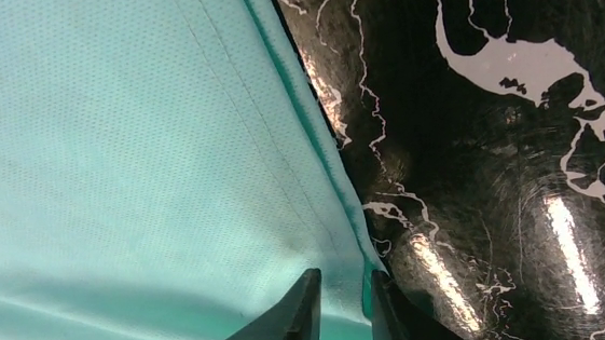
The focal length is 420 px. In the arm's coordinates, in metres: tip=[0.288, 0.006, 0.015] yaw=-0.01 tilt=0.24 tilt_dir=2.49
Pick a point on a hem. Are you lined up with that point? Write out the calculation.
Hem: pixel (322, 152)
Where the gripper would land: (346, 270)
Gap right in the picture ~ -0.007 m
Gap up in the picture ~ 0.047 m
Picture right, in the arm's axes = (cos(yaw), sin(yaw)) = (cos(-0.01), sin(-0.01)) = (1.000, -0.010)
Picture up, in the arm's axes = (-sin(yaw), cos(yaw)) = (0.010, 1.000)
Move = gap right * picture right + gap up * picture up = -0.007 * (1.000, -0.010) + 0.047 * (0.010, 1.000) = (-0.007, 0.047) m
New position = tip + move = (0.288, 0.006) + (-0.007, 0.047) = (0.281, 0.053) m
Distance to move = sqrt((-0.007)**2 + 0.047**2) = 0.048 m
Lined up (within 0.02 m)? 0.048 >= 0.02, so no
